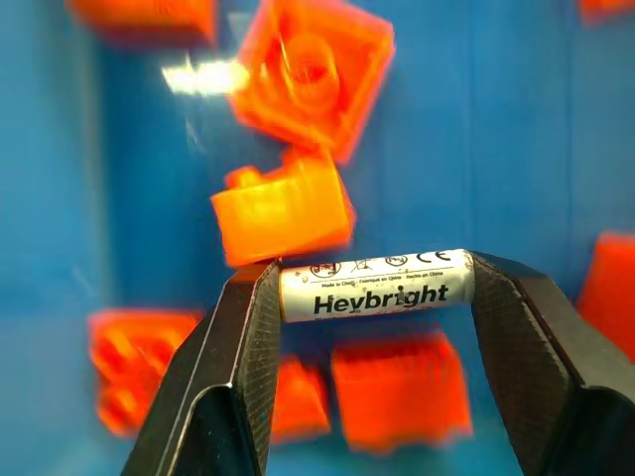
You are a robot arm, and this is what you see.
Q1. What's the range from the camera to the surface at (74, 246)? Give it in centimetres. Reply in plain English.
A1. Measured from the camera, the surface at (74, 246) is 10.5 cm away.

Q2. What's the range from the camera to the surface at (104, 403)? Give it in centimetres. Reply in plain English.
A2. Measured from the camera, the surface at (104, 403) is 9.8 cm away.

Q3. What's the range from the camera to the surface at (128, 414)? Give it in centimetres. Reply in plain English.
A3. Measured from the camera, the surface at (128, 414) is 9.8 cm away.

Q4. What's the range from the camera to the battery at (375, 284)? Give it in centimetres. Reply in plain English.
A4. Measured from the camera, the battery at (375, 284) is 9.5 cm away.

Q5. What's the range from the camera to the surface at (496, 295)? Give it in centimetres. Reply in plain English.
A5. Measured from the camera, the surface at (496, 295) is 8.4 cm away.

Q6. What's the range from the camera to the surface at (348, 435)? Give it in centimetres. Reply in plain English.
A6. Measured from the camera, the surface at (348, 435) is 10.2 cm away.

